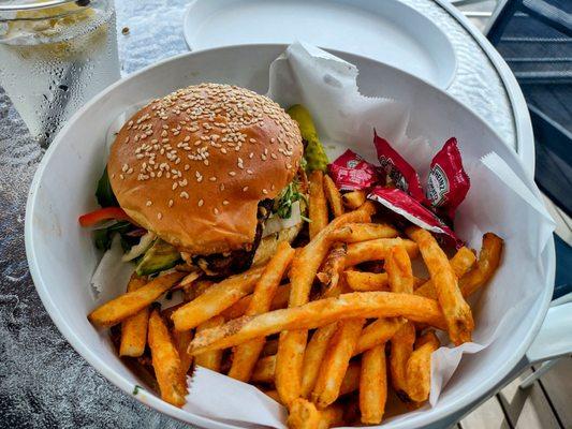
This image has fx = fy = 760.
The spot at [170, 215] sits 40.4cm from the camera.
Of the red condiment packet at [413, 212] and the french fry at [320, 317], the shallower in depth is the french fry.
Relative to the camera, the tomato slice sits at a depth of 43.4cm.
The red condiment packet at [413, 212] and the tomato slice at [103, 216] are 17.9cm apart.
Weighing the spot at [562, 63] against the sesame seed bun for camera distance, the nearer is the sesame seed bun.
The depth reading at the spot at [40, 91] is 45.6cm.
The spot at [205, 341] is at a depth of 36.2cm.
